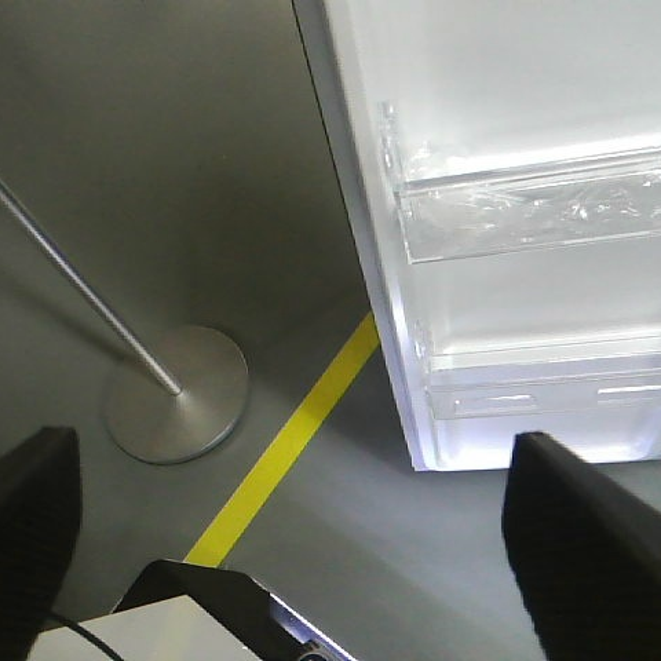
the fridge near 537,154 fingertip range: 44.0cm
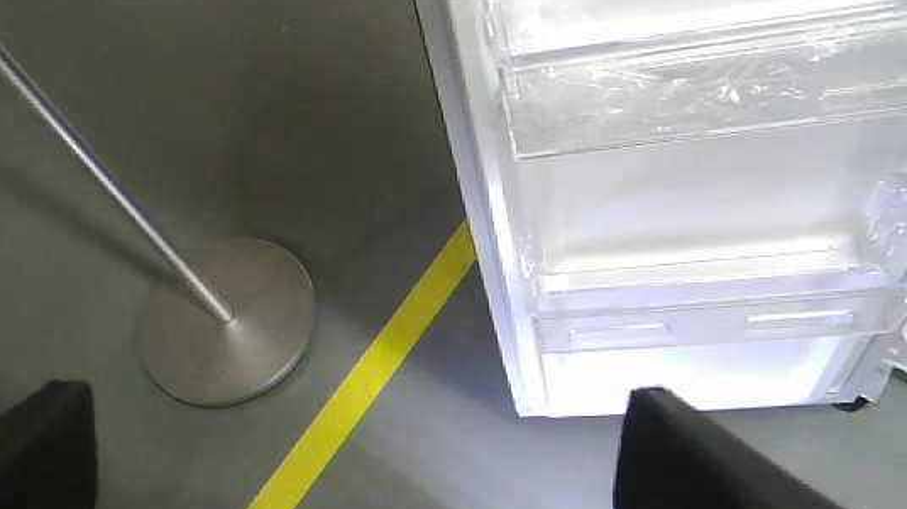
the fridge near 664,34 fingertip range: 41.7cm
